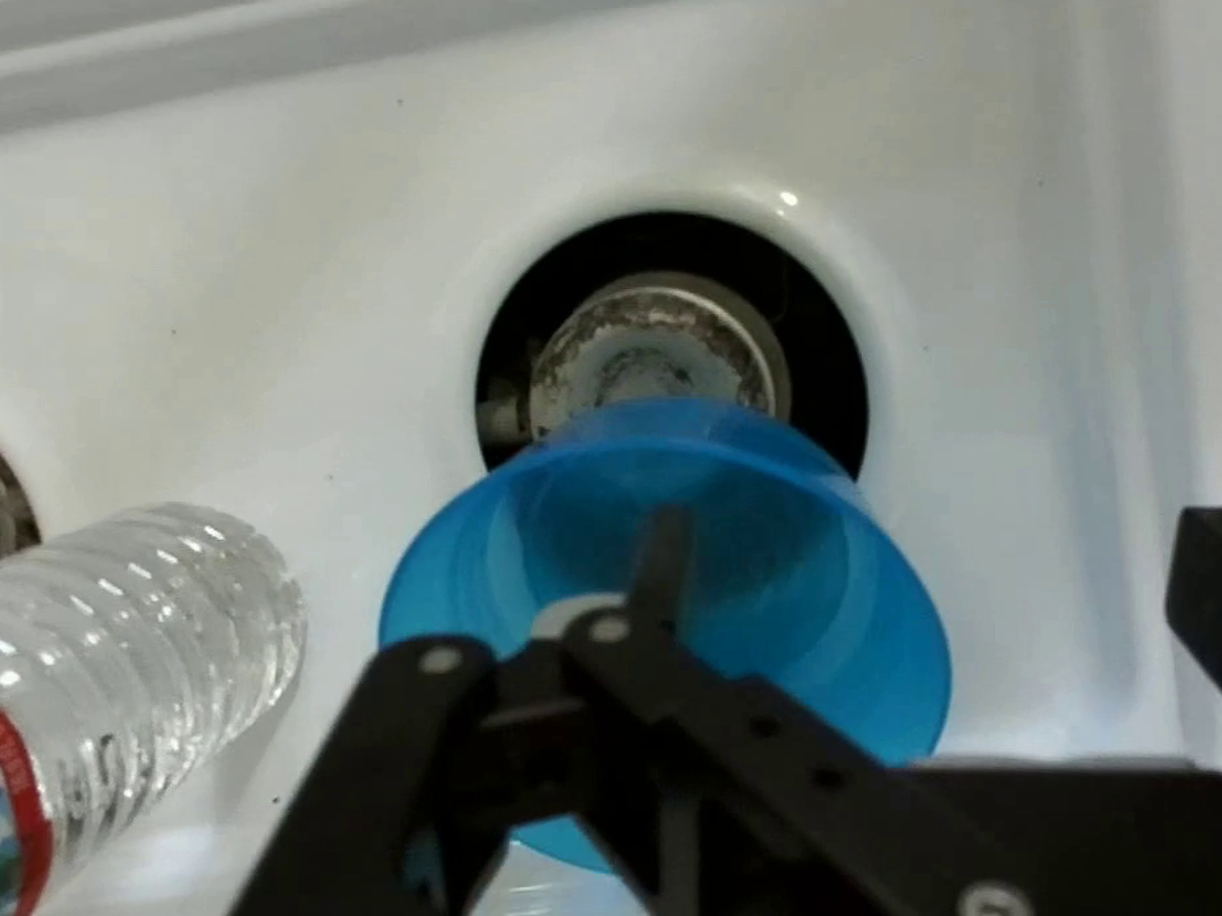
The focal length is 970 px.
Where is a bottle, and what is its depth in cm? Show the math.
Position in the image: (93, 656)
Endpoints: (21, 554), (126, 825)
Apparent size = sqrt((126 - 21)^2 + (825 - 554)^2) = 291 px
Real size: about 6.1 cm
Distance from the camera = focal length * real size / apparent size = 970 * 6.1 / 291 = 20.3 cm
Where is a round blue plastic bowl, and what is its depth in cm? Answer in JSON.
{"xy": [809, 614], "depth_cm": 24.7}
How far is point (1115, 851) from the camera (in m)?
0.085
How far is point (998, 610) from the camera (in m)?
0.256
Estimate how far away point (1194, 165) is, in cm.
21.0
